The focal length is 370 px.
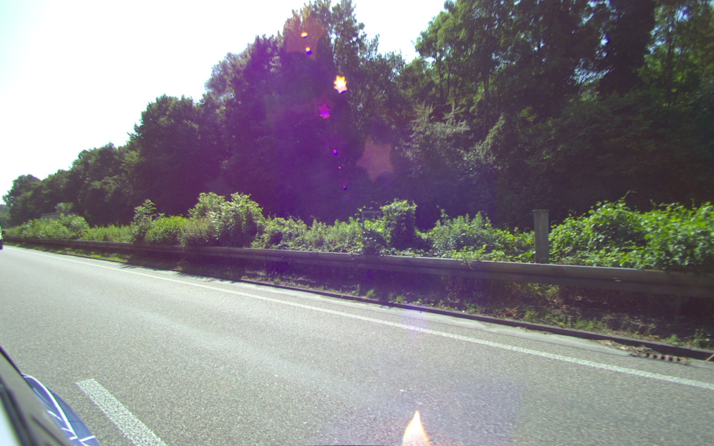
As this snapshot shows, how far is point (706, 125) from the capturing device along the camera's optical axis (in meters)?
17.9

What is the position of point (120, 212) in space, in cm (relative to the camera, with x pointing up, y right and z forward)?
(162, -3979, 6390)

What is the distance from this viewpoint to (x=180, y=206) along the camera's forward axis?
5247cm

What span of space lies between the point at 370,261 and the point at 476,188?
1785 centimetres

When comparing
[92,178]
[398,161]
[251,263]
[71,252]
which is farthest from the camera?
[92,178]

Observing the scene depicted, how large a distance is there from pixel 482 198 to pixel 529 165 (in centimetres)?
320

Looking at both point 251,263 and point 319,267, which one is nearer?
point 319,267

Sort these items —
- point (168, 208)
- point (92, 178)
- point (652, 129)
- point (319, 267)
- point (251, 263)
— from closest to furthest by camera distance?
point (319, 267) < point (251, 263) < point (652, 129) < point (168, 208) < point (92, 178)

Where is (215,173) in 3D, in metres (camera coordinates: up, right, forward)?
(6.31, -18.48, 50.29)

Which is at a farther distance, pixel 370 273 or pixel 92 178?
pixel 92 178

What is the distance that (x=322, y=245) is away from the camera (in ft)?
31.3

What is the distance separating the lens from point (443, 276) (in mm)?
7178

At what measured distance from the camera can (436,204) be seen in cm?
2549

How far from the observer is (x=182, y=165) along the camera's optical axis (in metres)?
48.2

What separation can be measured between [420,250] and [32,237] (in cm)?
3790

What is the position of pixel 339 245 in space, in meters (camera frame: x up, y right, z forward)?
(-0.57, -0.29, 9.22)

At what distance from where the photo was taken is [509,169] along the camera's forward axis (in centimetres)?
2297

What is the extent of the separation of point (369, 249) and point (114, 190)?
6972 centimetres

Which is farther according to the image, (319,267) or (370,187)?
(370,187)

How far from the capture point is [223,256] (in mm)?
11740

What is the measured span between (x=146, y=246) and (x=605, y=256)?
16.3 meters

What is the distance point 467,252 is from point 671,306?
3351 millimetres

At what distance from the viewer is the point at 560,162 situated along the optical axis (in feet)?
62.5
